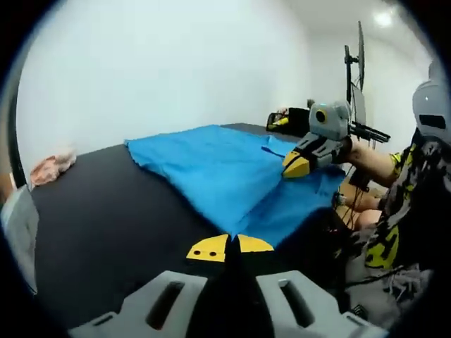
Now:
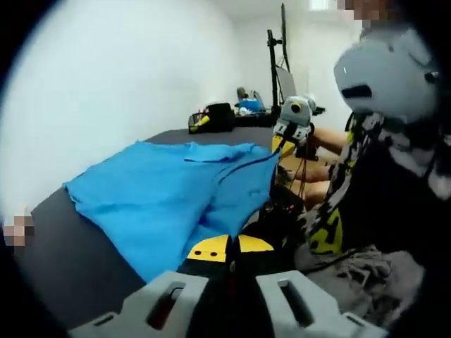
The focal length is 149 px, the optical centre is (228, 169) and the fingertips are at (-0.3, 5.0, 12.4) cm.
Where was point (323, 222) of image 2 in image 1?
[381, 238]
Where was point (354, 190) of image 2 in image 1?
[412, 211]
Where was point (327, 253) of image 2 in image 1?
[378, 268]
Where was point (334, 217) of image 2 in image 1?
[392, 234]
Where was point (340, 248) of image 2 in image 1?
[391, 264]
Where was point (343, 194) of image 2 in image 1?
[402, 217]
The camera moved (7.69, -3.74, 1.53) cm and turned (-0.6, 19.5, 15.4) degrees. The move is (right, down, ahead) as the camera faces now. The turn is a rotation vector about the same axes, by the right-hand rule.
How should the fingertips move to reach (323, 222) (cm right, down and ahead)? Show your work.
Match in image 1: (381, 238)
Lens distortion: significant, but it mostly cancels in the depth
Without the rotation = (381, 238) rotated by (0.6, -19.5, -15.4) degrees = (310, 193)
Parallax in y = 193 - 222 = -29 px
Pixels from centre = 193 - 169 = 24 px
Depth = (focal length × move down - pixels from centre × move ahead) / parallax = (149 × (-3.74) - 24 × 1.53) / (-29) = (-557.26 - 36.72) / (-29) = -593.98 / (-29) = 20.5 cm
Right of the camera ≈ 16.2 cm
Down from the camera ≈ 9.0 cm
Offset = (right, down, depth) - fingertips = (16.2, 9.0, 20.5) - (-0.3, 5.0, 12.4) = (16.5, 4.0, 8.1) cm
Would the fingertips close on that exact spot? no
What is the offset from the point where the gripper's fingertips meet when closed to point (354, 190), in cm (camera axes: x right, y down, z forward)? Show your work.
Match in image 1: (412, 211)
Lens distortion: too large to triangulate
Depth by eye ≈ 16.3 cm
Right of the camera ≈ 18.9 cm
Down from the camera ≈ 3.1 cm
Offset = (right, down, depth) - fingertips = (18.9, 3.1, 16.3) - (-0.3, 5.0, 12.4) = (19.2, -1.9, 3.9) cm
Would the fingertips close on that exact spot? no
